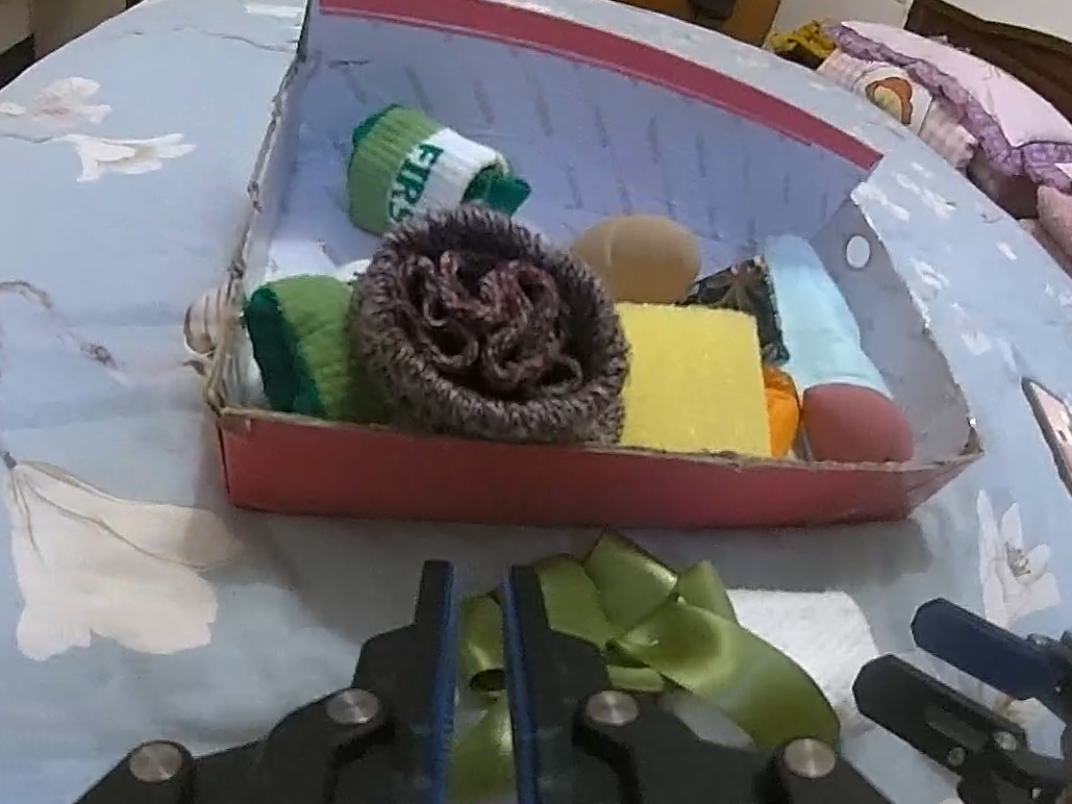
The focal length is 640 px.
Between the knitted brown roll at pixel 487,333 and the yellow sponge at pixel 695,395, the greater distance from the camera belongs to the yellow sponge.
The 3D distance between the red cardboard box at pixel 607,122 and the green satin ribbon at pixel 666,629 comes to 21.3 cm.
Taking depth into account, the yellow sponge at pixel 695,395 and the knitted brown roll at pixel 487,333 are 8.3 cm apart.
